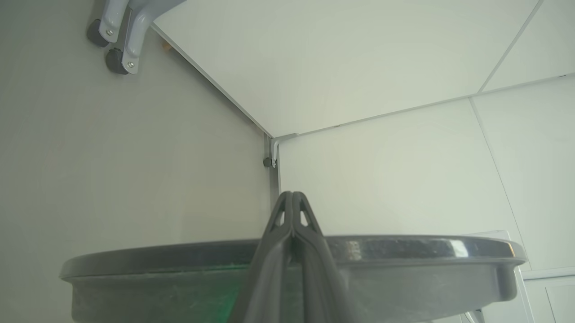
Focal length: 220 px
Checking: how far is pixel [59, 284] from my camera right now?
14.9 in

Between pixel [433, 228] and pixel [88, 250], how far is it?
42.1 in

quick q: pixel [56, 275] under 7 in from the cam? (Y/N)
N

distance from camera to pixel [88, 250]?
17.4 in

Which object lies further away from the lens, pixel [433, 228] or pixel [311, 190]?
Pixel [311, 190]

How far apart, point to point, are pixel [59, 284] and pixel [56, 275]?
0.7 in

